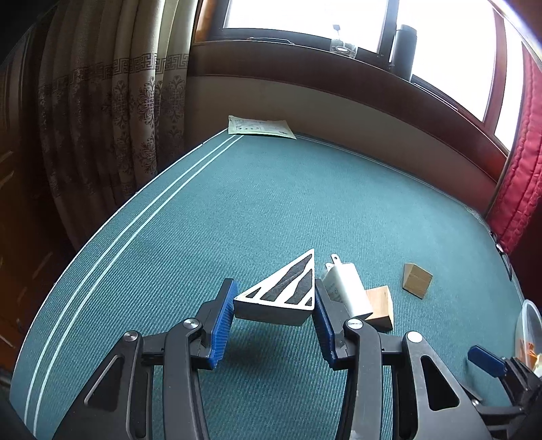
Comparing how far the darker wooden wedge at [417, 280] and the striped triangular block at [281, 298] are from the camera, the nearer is the striped triangular block.
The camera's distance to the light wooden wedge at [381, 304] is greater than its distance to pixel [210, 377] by 4 centimeters.
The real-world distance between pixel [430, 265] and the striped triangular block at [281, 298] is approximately 22 centimeters.
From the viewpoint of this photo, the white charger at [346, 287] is 13 centimeters away.
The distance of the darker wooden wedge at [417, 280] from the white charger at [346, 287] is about 11 centimeters.
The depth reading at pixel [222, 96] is 49 centimeters.
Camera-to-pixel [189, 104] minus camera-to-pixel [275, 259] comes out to 34 centimeters.
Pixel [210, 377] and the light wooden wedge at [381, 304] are 13 centimeters apart.
